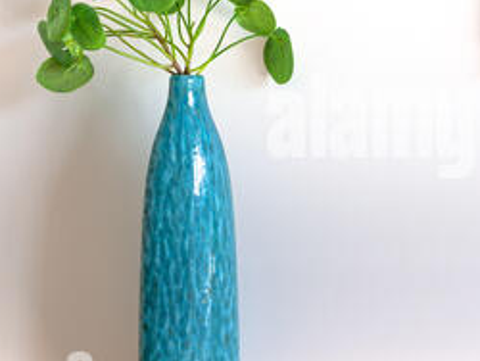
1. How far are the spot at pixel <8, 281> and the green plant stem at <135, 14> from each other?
0.293 m
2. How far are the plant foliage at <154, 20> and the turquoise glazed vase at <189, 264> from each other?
0.250 m
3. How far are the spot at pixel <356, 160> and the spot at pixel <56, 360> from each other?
0.347 m
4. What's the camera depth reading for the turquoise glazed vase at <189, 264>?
1.083 m
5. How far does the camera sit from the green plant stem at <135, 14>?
1.120 m
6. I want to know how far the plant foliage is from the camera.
1.182 m
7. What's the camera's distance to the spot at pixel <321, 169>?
1.184 m
